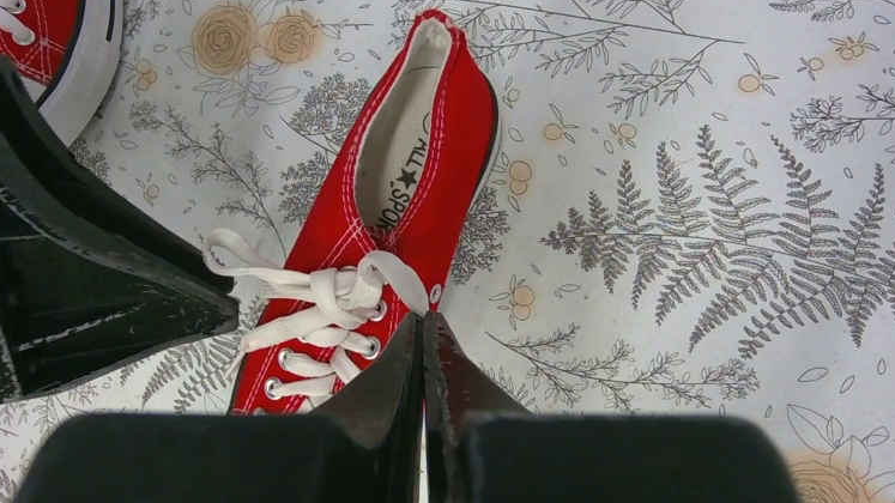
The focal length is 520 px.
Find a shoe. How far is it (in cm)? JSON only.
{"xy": [363, 273], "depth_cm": 19.5}
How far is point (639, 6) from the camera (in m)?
0.242
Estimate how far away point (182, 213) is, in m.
0.286
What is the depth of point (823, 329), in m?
0.223
